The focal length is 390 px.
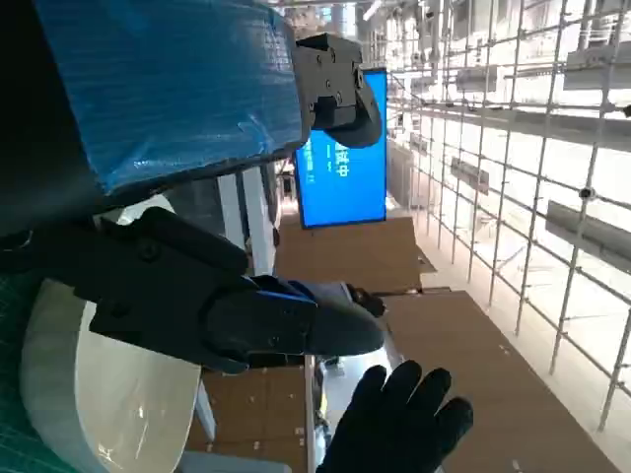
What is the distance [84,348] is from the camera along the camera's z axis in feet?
0.986

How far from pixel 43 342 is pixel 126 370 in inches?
6.06

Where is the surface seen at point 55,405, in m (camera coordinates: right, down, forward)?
(-0.151, 0.097, 0.224)

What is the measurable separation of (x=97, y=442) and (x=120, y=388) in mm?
60

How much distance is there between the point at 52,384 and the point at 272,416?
2.386 meters

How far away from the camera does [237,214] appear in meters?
1.341

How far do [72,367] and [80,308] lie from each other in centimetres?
3.4

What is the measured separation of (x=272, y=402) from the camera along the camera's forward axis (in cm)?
249.6

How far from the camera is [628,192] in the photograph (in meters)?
2.545

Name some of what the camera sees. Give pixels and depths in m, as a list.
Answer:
- plate (88, 395): 0.302 m

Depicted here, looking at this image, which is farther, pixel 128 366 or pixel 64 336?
pixel 128 366

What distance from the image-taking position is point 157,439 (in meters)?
0.366

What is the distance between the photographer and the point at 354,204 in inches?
60.17

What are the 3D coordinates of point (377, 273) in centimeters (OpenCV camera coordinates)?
(62.2, 34.0, 382.8)

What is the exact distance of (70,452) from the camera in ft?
0.784

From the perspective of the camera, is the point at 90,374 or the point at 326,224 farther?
the point at 326,224

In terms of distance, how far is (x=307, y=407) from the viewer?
2.435 meters

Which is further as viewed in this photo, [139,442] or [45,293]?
[139,442]
